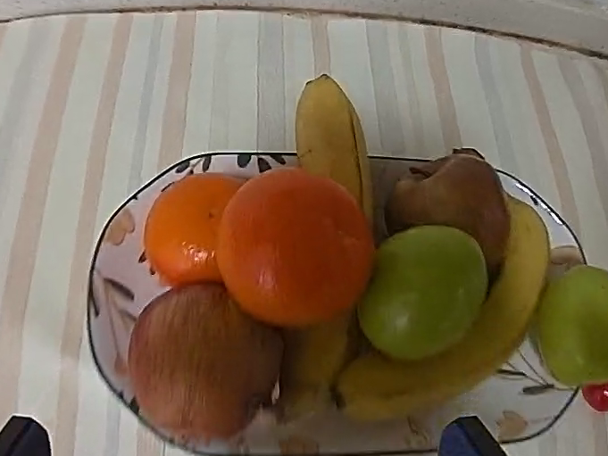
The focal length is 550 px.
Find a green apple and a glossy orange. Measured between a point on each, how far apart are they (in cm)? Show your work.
Green apple: pixel (423, 297), depth ≈ 21.3 cm
Glossy orange: pixel (294, 241), depth ≈ 19.9 cm
Offset across the image ≈ 5.9 cm
Depth offset = 21.3 - 19.9 = 1.4 cm
Distance = √(offset across the image² + depth offset²) = √(5.9² + 1.4²) = 6.1 cm
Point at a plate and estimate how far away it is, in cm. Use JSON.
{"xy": [517, 402], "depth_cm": 26.3}
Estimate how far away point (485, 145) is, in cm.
33.6
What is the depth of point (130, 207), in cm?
28.0
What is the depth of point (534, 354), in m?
0.28
